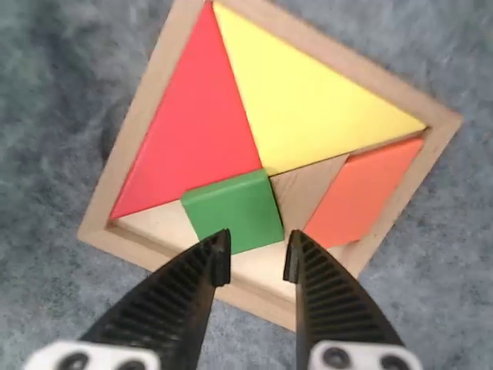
width across the green square:
0.037 metres
the green square distance to camera:
0.148 metres
Distance (the wooden tray near (132, 130), the green square near (231, 213)):
0.053 metres
the wooden tray distance from viewpoint:
0.142 metres
